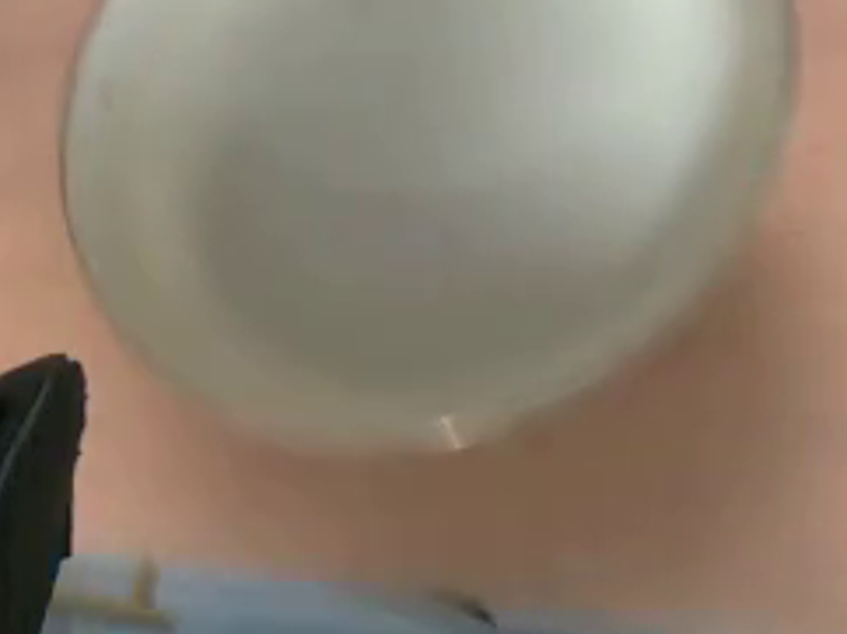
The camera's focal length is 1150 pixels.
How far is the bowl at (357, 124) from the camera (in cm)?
26.0
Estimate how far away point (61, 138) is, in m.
0.275
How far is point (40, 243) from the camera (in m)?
0.274
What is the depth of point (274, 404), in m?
0.241
